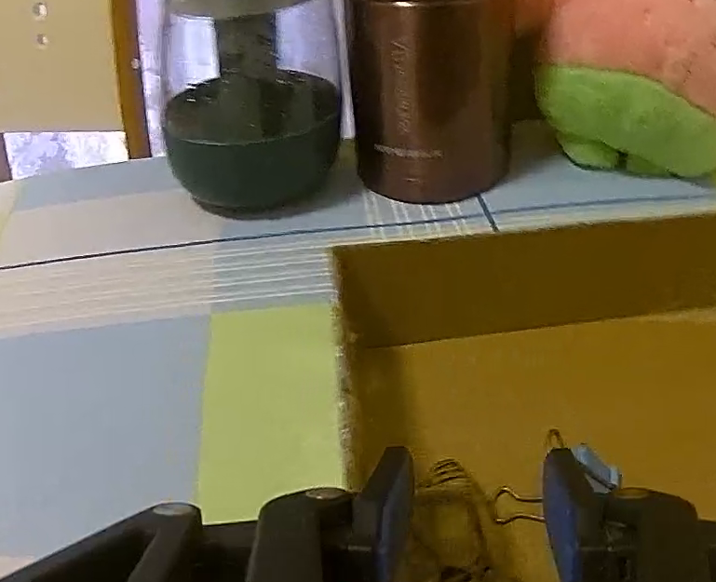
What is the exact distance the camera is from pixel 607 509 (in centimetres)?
9.7

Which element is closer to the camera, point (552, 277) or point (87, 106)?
point (552, 277)

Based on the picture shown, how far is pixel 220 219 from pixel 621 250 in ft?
0.847

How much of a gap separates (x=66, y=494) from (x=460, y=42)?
32.9 centimetres

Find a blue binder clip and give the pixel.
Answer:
(588, 466)

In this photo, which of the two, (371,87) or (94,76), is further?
(94,76)

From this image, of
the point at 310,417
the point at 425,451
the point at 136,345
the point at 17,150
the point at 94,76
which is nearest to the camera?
the point at 425,451

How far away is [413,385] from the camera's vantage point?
1.057ft

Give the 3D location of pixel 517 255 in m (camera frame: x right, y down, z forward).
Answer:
(0.074, -0.017, 0.319)

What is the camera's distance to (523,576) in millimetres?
238

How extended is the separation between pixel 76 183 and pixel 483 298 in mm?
344

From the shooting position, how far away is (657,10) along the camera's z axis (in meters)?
0.389

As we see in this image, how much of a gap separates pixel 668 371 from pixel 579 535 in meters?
0.249

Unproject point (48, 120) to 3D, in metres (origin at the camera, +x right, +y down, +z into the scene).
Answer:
(-0.543, -0.287, 1.096)

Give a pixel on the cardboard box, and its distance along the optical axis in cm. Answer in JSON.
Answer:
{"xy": [620, 280], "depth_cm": 33.0}

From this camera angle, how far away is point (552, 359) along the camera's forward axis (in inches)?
12.89

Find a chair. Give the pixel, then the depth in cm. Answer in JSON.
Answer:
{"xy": [47, 19], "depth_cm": 99.0}

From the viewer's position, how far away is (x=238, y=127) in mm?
423

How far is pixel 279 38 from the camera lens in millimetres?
406

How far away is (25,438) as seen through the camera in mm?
311
